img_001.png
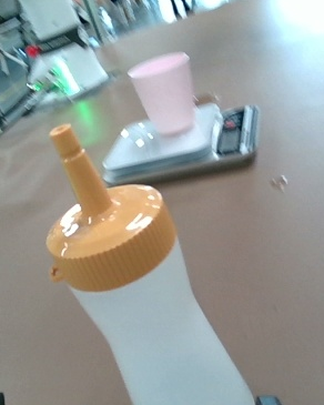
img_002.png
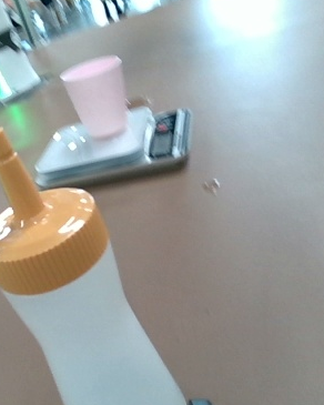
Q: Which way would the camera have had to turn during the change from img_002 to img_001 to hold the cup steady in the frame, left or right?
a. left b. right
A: b. right
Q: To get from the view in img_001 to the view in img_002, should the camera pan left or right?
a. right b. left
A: a. right
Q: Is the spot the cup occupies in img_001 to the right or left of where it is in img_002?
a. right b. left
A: a. right
